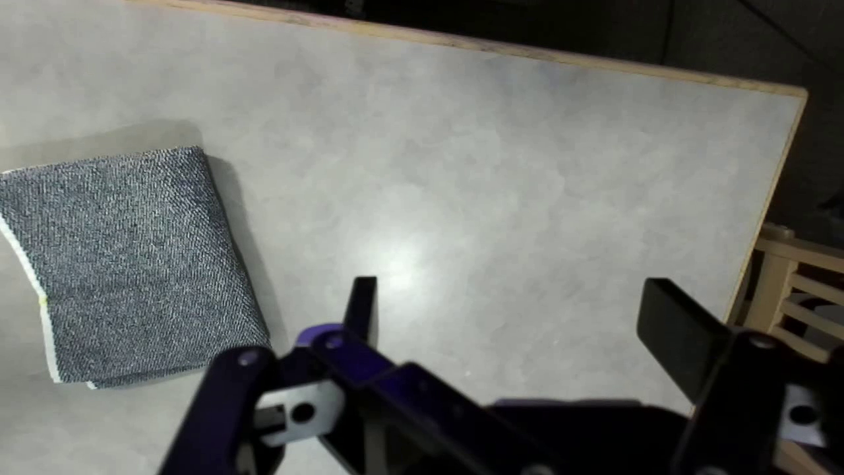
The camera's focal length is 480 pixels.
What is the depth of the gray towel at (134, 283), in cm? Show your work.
True size ≈ 24.5 cm
Opposite edges: (91, 159), (166, 374)
Size in pixels = √((166 − 91)² + (374 − 159)²) = 228 px
Depth = focal length × true size / size in pixels = 480 × 24.5 / 228 = 51.6 cm
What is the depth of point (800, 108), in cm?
58.6
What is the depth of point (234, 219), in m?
0.53
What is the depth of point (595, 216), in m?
0.59
